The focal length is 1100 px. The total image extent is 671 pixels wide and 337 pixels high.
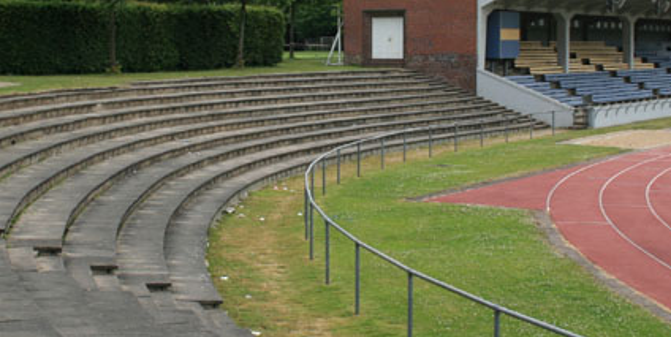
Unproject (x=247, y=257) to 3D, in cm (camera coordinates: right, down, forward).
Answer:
(-150, 151, 1864)

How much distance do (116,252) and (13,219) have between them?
5.95ft

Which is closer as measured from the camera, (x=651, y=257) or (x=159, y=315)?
(x=159, y=315)

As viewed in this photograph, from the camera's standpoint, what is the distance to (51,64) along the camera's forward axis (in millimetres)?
40073

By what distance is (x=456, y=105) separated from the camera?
151ft

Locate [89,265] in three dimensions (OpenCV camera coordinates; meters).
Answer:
(-3.33, 1.31, 14.70)

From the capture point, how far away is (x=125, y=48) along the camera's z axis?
43056 millimetres

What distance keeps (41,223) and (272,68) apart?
3254cm

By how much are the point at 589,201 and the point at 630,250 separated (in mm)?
6226

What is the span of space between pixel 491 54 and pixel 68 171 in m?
31.8

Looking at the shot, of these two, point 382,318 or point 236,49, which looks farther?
point 236,49

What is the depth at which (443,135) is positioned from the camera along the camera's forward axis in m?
39.9

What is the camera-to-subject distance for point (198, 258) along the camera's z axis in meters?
17.4

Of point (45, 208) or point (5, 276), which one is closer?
point (5, 276)

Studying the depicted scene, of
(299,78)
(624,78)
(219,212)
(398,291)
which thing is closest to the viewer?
(398,291)

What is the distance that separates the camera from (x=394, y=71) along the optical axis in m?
49.2

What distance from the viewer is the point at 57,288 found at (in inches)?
498

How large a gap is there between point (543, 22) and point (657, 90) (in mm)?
7043

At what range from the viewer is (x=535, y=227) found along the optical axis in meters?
22.5

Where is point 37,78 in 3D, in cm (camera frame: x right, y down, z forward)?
(-995, -301, 3637)

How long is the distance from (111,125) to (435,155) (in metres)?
11.9

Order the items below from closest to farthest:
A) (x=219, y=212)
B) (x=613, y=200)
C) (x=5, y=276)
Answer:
(x=5, y=276), (x=219, y=212), (x=613, y=200)

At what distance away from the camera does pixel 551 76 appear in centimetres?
5237
